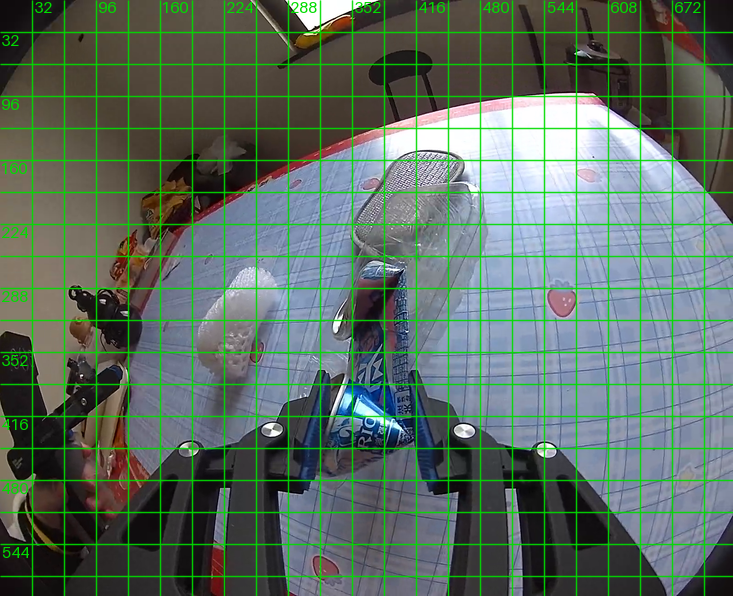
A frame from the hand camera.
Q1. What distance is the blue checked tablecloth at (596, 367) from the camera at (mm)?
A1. Approx. 138 mm.

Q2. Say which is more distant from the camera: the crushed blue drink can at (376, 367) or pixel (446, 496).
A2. Pixel (446, 496).

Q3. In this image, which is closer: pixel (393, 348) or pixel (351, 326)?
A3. Pixel (393, 348).

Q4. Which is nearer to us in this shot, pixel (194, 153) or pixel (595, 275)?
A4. Pixel (595, 275).

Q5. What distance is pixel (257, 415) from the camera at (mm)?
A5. Approx. 250 mm.

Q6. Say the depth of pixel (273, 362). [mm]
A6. Approx. 274 mm.

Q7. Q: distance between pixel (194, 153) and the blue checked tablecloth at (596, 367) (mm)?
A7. Approx. 1629 mm.

